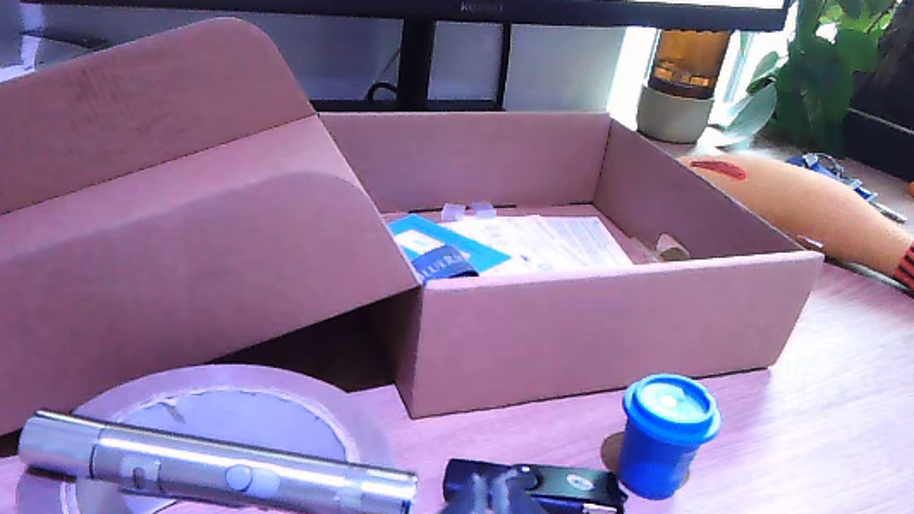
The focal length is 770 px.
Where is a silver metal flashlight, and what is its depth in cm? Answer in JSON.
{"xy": [152, 461], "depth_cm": 21.2}
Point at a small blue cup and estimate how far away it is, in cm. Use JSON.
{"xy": [670, 409], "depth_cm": 29.9}
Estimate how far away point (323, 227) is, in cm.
27.4
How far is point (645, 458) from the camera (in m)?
0.307
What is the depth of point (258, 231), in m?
0.266
